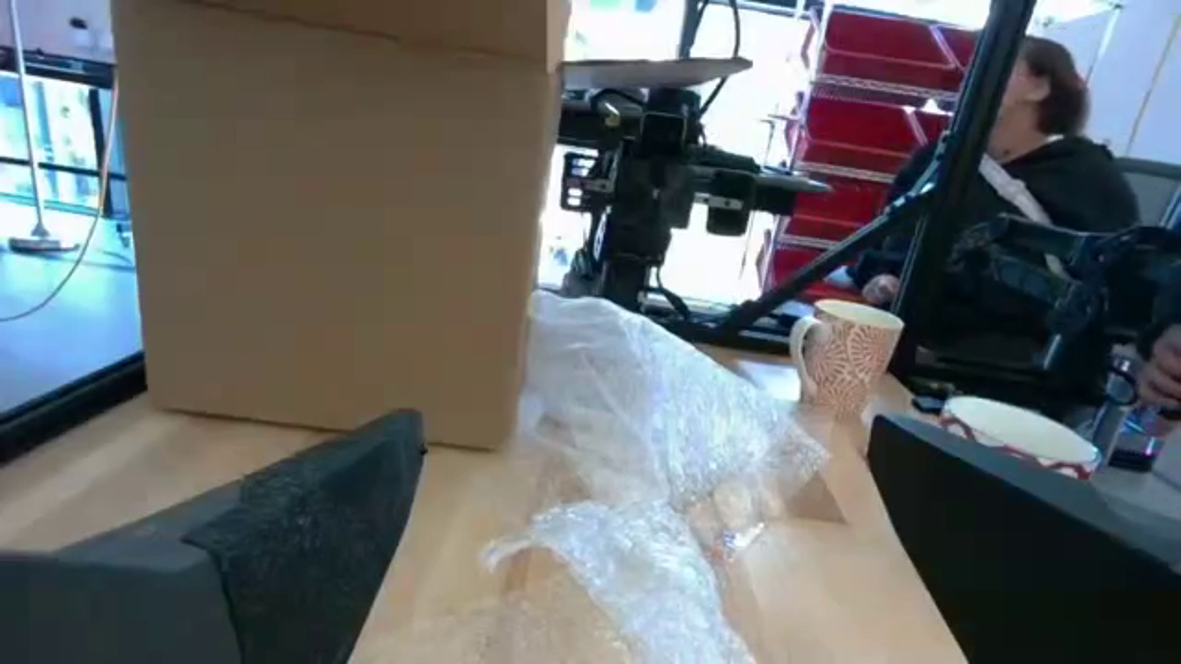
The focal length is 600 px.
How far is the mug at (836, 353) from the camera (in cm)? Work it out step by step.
Actual size ≈ 9.9 cm
Endpoints: (791, 338), (885, 371)
Size in the image = √((885 − 791)² + (371 − 338)²) = 100 px
Depth = focal length × actual size ÷ size in the image = 600 × 9.9 ÷ 100 = 59.4 cm
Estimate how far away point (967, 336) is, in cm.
98.6
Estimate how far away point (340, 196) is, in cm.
36.0
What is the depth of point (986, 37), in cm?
69.3
